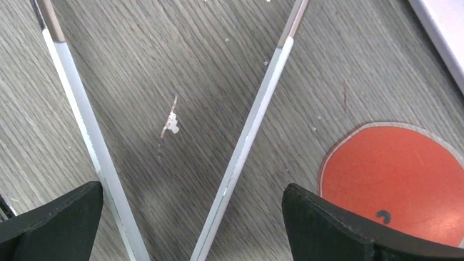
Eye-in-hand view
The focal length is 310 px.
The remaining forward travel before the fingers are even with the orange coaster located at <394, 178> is 1.3cm.
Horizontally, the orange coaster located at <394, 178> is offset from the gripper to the right.
